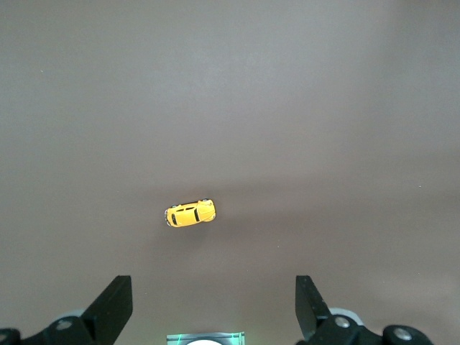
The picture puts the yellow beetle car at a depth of 59.9 centimetres.
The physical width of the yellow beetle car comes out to 4.7 centimetres.
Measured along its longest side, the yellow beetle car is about 10.9 centimetres.
